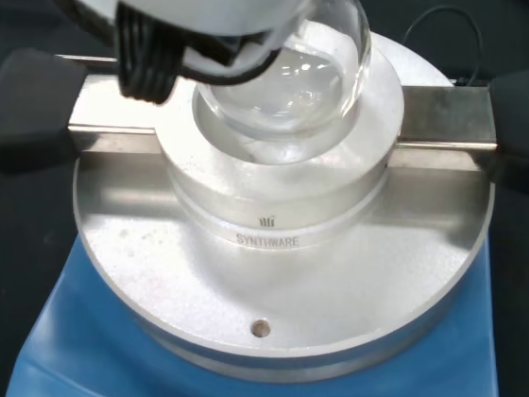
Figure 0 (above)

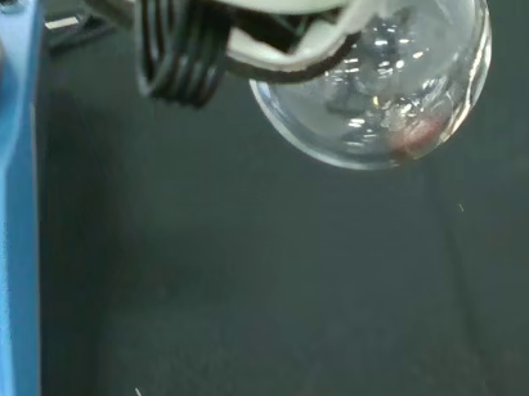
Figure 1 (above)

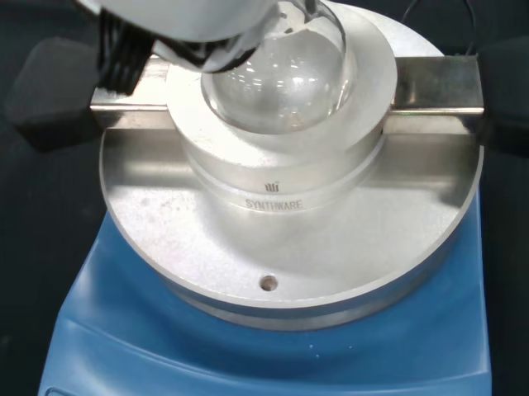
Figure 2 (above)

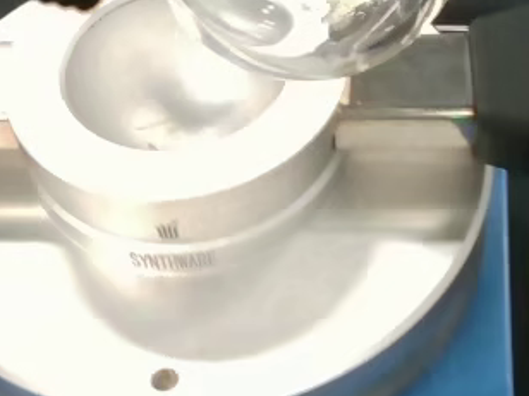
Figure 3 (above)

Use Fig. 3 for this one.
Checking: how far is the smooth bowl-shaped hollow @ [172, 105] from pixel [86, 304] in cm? 5.3
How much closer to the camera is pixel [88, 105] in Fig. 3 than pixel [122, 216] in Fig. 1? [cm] 15.4
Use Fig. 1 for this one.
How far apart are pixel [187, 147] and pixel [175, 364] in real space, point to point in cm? 13.7
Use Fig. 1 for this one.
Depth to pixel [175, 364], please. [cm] 33.1
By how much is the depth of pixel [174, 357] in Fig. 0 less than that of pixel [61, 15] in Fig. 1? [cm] 33.9
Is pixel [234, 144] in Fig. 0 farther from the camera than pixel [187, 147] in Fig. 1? no
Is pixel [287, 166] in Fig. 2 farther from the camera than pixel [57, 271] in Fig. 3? no
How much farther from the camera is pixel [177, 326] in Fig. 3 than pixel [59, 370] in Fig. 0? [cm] 3.4
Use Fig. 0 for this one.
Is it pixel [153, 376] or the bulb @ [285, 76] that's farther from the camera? pixel [153, 376]
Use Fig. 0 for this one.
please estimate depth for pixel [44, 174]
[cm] 31.8
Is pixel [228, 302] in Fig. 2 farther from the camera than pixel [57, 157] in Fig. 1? no
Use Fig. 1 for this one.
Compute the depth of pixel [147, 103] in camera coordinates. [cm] 46.0
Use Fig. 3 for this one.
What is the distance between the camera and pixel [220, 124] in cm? 24.5
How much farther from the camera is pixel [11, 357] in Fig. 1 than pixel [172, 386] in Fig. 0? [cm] 10.5
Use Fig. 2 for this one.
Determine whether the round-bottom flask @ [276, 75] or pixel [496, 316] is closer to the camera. round-bottom flask @ [276, 75]
